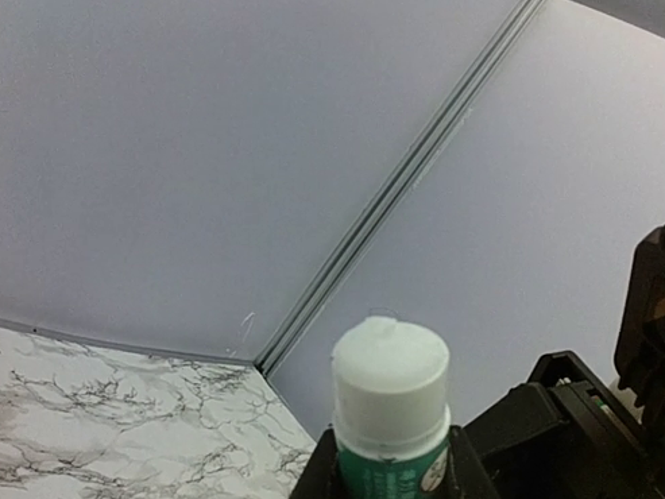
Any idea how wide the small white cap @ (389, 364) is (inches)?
0.6 inches
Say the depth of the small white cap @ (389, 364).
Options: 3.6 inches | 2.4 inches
2.4 inches
